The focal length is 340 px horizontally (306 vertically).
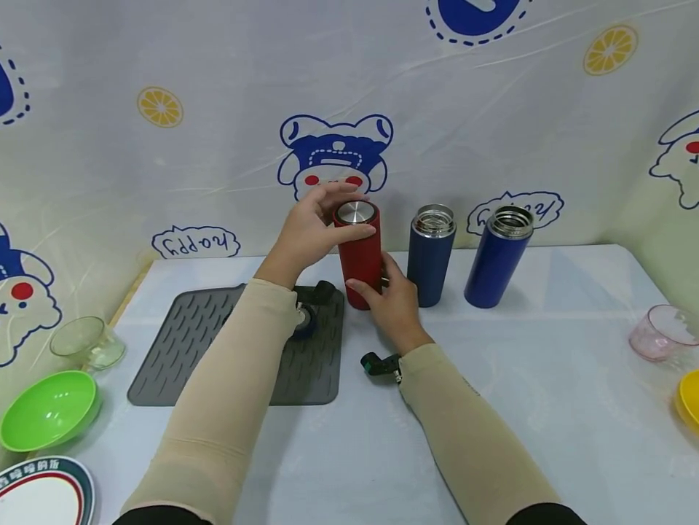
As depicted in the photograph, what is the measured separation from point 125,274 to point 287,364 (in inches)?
15.54

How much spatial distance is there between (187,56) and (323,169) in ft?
0.796

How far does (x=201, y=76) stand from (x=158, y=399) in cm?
51.7

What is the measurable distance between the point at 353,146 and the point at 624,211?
535 mm

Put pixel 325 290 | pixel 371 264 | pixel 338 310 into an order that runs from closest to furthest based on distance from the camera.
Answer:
pixel 325 290 < pixel 371 264 < pixel 338 310

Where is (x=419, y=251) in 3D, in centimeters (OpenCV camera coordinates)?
(10.7, -1.8, 51.5)

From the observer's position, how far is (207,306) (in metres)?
0.642

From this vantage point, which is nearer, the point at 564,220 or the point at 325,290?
the point at 325,290

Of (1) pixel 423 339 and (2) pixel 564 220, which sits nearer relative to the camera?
(1) pixel 423 339

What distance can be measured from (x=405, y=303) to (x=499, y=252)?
164 mm

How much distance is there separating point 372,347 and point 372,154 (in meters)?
0.353

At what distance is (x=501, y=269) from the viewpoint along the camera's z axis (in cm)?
52.3

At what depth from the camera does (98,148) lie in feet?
1.721

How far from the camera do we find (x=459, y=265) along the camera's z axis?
26.14 inches

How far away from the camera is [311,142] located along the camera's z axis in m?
0.542

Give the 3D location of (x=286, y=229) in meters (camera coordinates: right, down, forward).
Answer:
(-0.080, -0.046, 0.441)

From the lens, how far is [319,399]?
1.650ft

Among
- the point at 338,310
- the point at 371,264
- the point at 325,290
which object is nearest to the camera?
the point at 325,290

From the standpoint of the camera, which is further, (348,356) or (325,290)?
(348,356)

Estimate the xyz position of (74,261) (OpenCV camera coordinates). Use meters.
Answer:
(-0.468, -0.003, 0.606)

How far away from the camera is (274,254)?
43.0 cm

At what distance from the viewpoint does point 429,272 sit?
0.535 meters

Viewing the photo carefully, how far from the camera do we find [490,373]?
1.667 feet
